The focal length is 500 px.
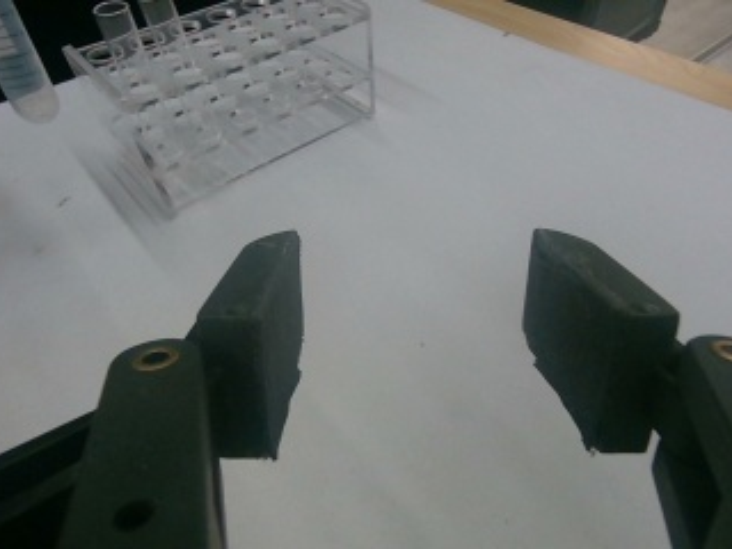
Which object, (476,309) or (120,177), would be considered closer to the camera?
(476,309)

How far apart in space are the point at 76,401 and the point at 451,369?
160mm

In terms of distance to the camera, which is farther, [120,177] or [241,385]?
[120,177]

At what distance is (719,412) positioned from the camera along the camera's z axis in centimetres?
5.9

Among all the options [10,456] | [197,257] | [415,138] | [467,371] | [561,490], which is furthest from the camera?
[415,138]

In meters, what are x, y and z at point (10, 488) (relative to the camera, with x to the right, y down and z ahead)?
(-0.045, 0.027, 0.064)

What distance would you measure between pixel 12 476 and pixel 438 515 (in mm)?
143

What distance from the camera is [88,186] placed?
310 mm

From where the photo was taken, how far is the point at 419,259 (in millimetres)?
255

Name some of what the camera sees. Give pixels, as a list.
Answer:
- clear rack (239,92)

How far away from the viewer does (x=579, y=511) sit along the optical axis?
0.563 ft

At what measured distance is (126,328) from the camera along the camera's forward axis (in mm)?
236

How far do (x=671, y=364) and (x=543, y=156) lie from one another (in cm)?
25.6

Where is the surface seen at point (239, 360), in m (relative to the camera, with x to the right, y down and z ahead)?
(-0.019, 0.013, 0.075)

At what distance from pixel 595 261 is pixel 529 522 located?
0.401 ft

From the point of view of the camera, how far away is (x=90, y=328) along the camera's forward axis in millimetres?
238

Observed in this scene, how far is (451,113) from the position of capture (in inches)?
13.54

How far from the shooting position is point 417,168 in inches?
11.99
